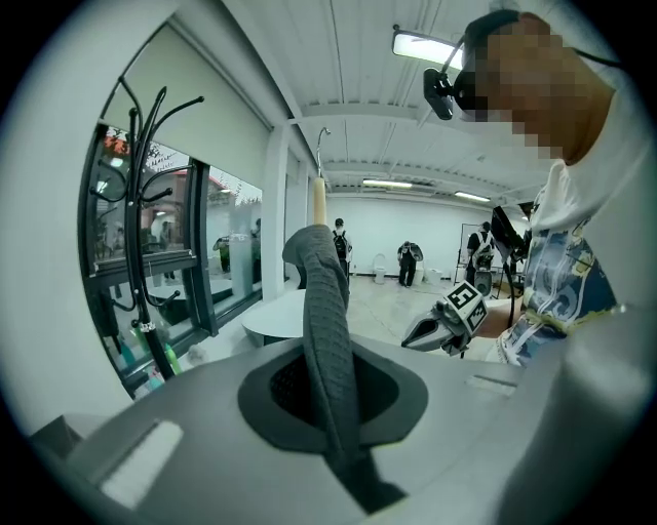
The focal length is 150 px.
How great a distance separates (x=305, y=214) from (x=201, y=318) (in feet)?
7.015

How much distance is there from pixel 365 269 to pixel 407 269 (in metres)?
1.198

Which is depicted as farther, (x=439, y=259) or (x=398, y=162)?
(x=439, y=259)

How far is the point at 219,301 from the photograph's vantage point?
1.327 m

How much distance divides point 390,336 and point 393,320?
46.8 centimetres

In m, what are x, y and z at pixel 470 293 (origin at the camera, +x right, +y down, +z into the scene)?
(0.302, 0.069, 0.257)

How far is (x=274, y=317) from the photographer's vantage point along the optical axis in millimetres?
1198

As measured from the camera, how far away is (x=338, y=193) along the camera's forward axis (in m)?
4.276

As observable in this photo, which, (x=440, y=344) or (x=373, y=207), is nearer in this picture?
(x=440, y=344)

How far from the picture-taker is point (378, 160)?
280.9 centimetres

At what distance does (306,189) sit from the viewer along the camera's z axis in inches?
100.09

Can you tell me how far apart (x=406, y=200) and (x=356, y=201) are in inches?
57.70

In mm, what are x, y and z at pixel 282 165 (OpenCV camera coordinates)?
(-542, -1148, 1642)

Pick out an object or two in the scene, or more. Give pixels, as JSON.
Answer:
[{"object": "coat rack", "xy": [133, 210]}]

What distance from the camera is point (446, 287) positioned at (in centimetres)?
370.8

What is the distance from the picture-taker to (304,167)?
248.0 centimetres

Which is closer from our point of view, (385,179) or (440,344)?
(440,344)

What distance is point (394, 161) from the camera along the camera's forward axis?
2640 millimetres
